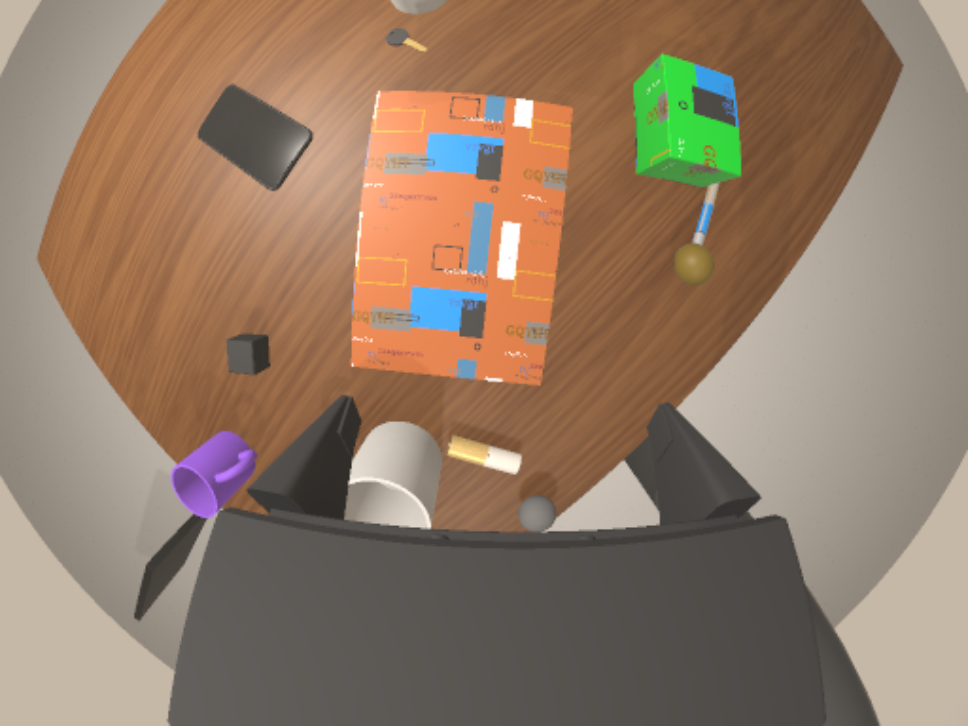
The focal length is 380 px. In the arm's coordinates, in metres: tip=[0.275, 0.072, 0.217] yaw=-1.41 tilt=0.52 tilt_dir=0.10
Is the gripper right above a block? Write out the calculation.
Block: pixel (248, 354)
Spot straight below the gripper: (491, 324)
Gap right in the image ~ -0.226 m
Gap up in the image ~ -0.027 m
Image right, in the arm's axes = (cos(yaw), sin(yaw)) = (cos(-1.41), sin(-1.41)) = (0.160, -0.987)
Image up, in the arm's axes = (-sin(yaw), cos(yaw)) = (0.987, 0.160)
Move = gap right * image right + gap up * image up = -0.226 * (0.160, -0.987) + (-0.027) * (0.987, 0.160) = (-0.063, 0.219) m
Target = tip + move = (0.275, 0.072) + (-0.063, 0.219) = (0.212, 0.291) m
Length of the move = sqrt((-0.063)**2 + 0.219**2) = 0.228 m
Lined up (within 0.02 m)? 0.228 >= 0.02, so no
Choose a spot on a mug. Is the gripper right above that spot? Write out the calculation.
Mug: pixel (399, 466)
Spot straight below the gripper: (491, 324)
Gap right in the image ~ -0.070 m
Gap up in the image ~ -0.103 m
Image right, in the arm's axes = (cos(yaw), sin(yaw)) = (cos(-1.41), sin(-1.41)) = (0.160, -0.987)
Image up, in the arm's axes = (-sin(yaw), cos(yaw)) = (0.987, 0.160)
Move = gap right * image right + gap up * image up = -0.070 * (0.160, -0.987) + (-0.103) * (0.987, 0.160) = (-0.113, 0.053) m
Target = tip + move = (0.275, 0.072) + (-0.113, 0.053) = (0.162, 0.125) m
Length of the move = sqrt((-0.113)**2 + 0.053**2) = 0.125 m
Lined up (within 0.02 m)? 0.125 >= 0.02, so no
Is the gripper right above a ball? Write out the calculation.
Ball: pixel (694, 263)
Spot straight below the gripper: (491, 324)
Gap right in the image ~ 0.176 m
Gap up in the image ~ 0.064 m
Image right, in the arm's axes = (cos(yaw), sin(yaw)) = (cos(-1.41), sin(-1.41)) = (0.160, -0.987)
Image up, in the arm's axes = (-sin(yaw), cos(yaw)) = (0.987, 0.160)
Move = gap right * image right + gap up * image up = 0.176 * (0.160, -0.987) + 0.064 * (0.987, 0.160) = (0.091, -0.163) m
Target = tip + move = (0.275, 0.072) + (0.091, -0.163) = (0.366, -0.091) m
Length of the move = sqrt(0.091**2 + (-0.163)**2) = 0.187 m
Lined up (within 0.02 m)? 0.187 >= 0.02, so no
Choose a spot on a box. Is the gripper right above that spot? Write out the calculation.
Box: pixel (687, 123)
Spot straight below the gripper: (491, 324)
Gap right in the image ~ 0.149 m
Gap up in the image ~ 0.177 m
Image right, in the arm's axes = (cos(yaw), sin(yaw)) = (cos(-1.41), sin(-1.41)) = (0.160, -0.987)
Image up, in the arm's axes = (-sin(yaw), cos(yaw)) = (0.987, 0.160)
Move = gap right * image right + gap up * image up = 0.149 * (0.160, -0.987) + 0.177 * (0.987, 0.160) = (0.199, -0.119) m
Target = tip + move = (0.275, 0.072) + (0.199, -0.119) = (0.474, -0.047) m
Length of the move = sqrt(0.199**2 + (-0.119)**2) = 0.232 m
Lined up (within 0.02 m)? 0.232 >= 0.02, so no
